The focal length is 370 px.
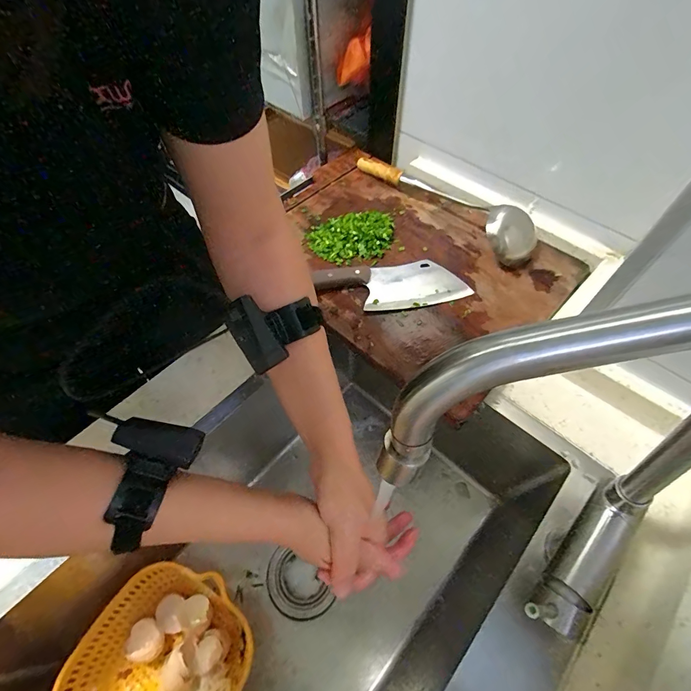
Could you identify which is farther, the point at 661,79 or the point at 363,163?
the point at 363,163

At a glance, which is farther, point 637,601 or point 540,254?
point 540,254

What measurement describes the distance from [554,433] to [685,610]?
0.185m

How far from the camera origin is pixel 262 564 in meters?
0.581

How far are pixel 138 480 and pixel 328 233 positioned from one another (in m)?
0.428

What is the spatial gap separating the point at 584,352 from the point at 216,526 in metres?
0.319

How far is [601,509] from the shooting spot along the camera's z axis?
36.1 centimetres

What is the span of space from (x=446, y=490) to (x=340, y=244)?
444 mm

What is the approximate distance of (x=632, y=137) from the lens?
575 mm

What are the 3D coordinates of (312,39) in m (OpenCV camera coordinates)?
(-0.053, -0.482, 0.590)

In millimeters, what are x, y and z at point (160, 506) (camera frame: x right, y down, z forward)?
(-155, 135, 314)

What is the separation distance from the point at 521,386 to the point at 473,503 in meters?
0.234

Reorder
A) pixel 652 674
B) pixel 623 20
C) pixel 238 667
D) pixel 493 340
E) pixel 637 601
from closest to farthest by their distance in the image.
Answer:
1. pixel 493 340
2. pixel 652 674
3. pixel 637 601
4. pixel 238 667
5. pixel 623 20

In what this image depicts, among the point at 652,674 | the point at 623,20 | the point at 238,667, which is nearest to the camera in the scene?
the point at 652,674

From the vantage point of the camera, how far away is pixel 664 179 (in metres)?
0.545

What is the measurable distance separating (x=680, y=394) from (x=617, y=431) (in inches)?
2.96

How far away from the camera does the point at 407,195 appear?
26.05 inches

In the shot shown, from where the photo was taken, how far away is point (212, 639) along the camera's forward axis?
498mm

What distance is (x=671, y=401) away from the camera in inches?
16.80

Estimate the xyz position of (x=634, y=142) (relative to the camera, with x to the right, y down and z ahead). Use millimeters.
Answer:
(447, -315, 578)

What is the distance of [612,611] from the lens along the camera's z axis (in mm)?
363

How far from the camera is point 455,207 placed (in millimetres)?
641

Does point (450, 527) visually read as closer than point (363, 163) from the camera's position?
Yes
